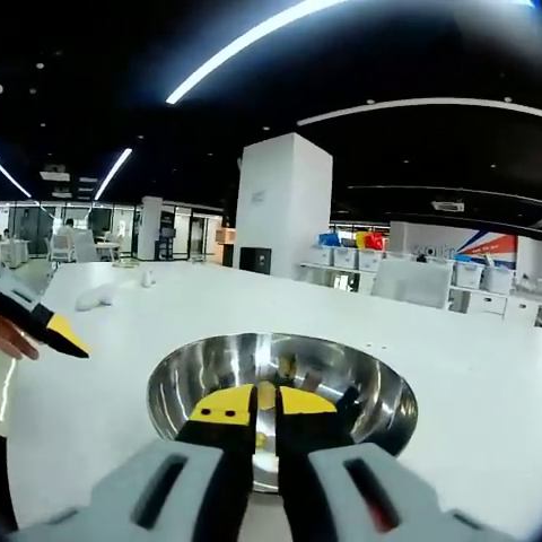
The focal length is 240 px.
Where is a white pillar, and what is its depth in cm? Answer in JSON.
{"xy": [286, 172], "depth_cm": 288.6}
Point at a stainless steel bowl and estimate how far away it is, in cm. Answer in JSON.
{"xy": [267, 360], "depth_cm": 23.1}
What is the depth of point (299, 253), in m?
2.999
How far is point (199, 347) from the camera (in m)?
0.217
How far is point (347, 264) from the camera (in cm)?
247.9
